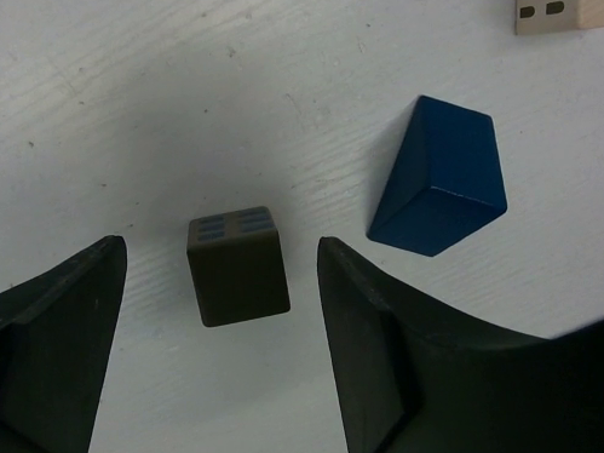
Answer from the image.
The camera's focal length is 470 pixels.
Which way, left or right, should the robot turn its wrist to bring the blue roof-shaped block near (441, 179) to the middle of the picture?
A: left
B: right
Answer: B: right
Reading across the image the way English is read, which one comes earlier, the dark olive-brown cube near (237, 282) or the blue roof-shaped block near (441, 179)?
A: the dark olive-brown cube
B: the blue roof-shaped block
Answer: A: the dark olive-brown cube
